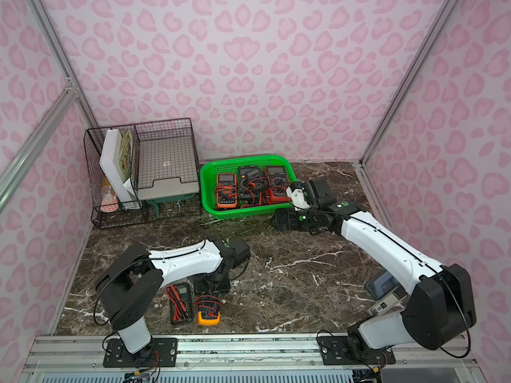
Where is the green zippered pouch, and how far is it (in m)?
(167, 167), 0.934 m
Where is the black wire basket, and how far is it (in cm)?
(125, 165), 97.6 cm
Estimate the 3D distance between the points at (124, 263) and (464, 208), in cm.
93.0
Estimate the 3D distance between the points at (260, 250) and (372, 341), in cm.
41.9
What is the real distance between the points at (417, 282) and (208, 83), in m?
0.855
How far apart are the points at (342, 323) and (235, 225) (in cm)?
46.9
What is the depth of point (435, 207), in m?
0.868
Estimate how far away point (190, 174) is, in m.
0.912
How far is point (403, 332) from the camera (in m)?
0.514
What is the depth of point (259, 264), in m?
0.921
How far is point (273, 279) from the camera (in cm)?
88.5
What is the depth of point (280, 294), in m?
0.857
